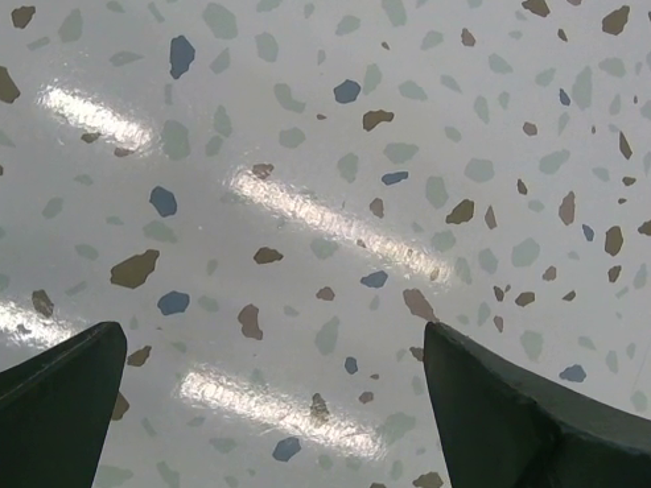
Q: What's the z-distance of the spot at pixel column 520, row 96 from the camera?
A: roughly 31.2 cm
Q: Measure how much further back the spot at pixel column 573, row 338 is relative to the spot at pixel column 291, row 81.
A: roughly 5.5 cm
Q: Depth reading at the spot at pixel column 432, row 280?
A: roughly 29.8 cm
